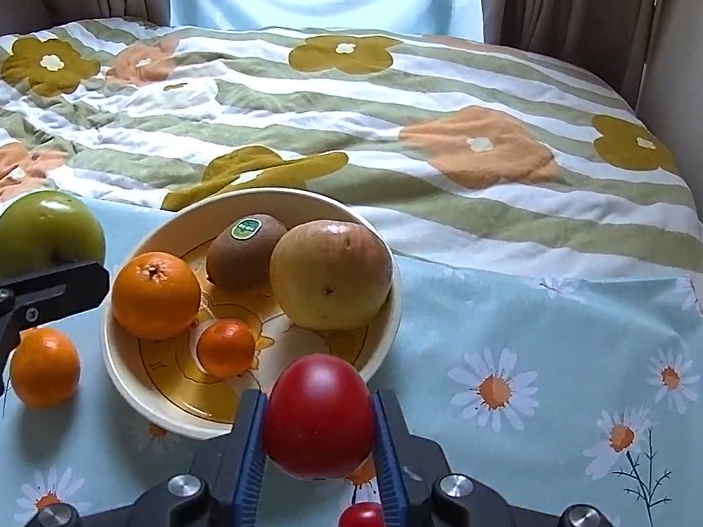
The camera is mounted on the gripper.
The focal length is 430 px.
<question>If only the right half of the picture were blacked out, would the kiwi be mostly blacked out too?</question>
<answer>no</answer>
<question>If a flash went off at the camera, which object would its light reach first, the kiwi or the red tomato at x=320, y=426?</question>
<answer>the red tomato</answer>
<question>If this were one lens of a stereo pair, which would show the larger disparity between left and right images: the kiwi or the red tomato at x=320, y=426?</question>
<answer>the red tomato</answer>
<question>Would taping a card over the right half of the image leave the kiwi mostly uncovered?</question>
<answer>yes</answer>
<question>If a loop walks image rows from top to bottom, which of the red tomato at x=320, y=426 or the kiwi does it hit last?</question>
<answer>the red tomato</answer>
